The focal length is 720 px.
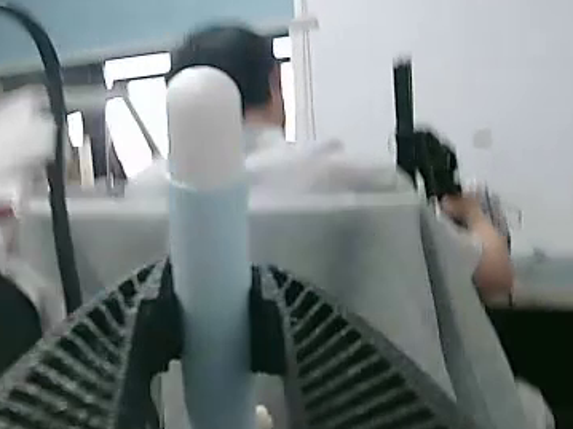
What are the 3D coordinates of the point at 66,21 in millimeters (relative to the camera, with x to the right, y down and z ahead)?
(-729, -638, 2334)

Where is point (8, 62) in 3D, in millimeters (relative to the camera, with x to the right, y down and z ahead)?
(-959, -522, 2443)

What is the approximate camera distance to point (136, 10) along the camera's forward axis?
2216mm

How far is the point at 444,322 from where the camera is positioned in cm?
64.2

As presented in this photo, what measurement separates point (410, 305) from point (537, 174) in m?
1.24

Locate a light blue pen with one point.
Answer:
(208,240)

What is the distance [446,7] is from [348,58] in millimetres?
286

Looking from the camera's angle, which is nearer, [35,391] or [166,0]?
[35,391]

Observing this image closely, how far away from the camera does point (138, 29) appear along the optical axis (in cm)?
222.2

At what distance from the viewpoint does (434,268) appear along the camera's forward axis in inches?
25.02

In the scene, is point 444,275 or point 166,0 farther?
point 166,0

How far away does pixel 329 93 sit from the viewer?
77.72 inches

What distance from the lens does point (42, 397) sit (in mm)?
93

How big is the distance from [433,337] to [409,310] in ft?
0.12

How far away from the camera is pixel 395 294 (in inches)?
24.30

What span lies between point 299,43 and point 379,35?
22.9 cm

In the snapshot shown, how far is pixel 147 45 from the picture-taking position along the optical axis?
220.4 cm

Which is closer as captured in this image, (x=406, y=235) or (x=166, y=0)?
(x=406, y=235)
